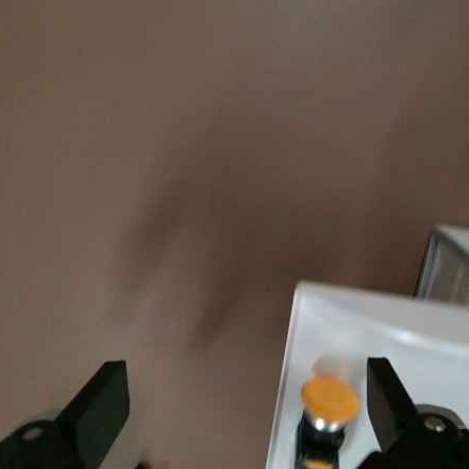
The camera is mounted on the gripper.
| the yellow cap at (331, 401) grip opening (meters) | 0.036 |
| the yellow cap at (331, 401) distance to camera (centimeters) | 26.0 |
